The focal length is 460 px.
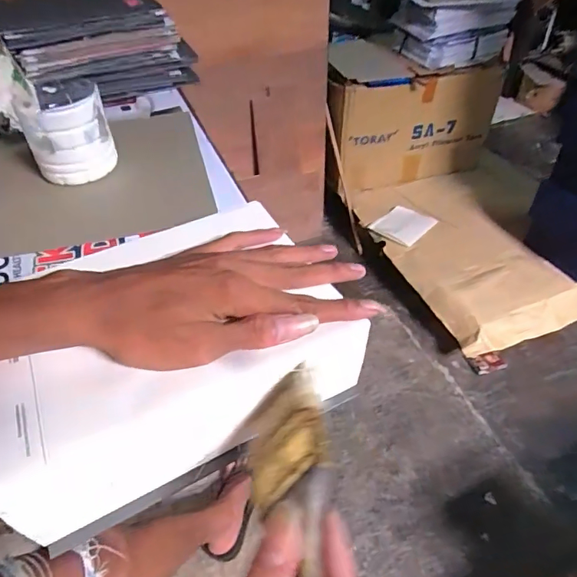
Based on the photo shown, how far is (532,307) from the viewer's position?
130.4 cm

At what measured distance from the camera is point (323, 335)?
0.285 meters

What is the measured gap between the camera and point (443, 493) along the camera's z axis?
1.081 metres

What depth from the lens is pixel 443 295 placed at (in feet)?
4.449

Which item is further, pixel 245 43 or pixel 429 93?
pixel 429 93

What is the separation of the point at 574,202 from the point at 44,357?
1581 mm

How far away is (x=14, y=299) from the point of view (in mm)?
258

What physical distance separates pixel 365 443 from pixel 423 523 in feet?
0.699

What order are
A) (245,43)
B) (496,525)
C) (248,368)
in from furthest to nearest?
1. (245,43)
2. (496,525)
3. (248,368)

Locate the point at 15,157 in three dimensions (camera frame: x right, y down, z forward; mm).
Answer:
(-334, -160, 568)

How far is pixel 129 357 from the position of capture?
266 millimetres

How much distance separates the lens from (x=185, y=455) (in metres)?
0.285

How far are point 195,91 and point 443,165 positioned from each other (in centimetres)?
97.6

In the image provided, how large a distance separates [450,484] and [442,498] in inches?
1.63

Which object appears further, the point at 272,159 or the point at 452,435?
the point at 272,159

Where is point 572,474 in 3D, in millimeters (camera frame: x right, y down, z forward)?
(685, 448, 1118)

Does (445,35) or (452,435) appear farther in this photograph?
(445,35)

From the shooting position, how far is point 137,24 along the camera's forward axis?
647mm

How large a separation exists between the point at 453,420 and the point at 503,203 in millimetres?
814

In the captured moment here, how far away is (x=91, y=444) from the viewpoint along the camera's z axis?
239mm

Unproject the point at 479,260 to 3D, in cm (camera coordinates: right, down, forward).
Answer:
(58.9, -8.7, 143.4)

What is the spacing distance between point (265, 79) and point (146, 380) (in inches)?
51.22

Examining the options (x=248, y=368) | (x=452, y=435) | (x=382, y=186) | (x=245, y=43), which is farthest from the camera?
(x=382, y=186)
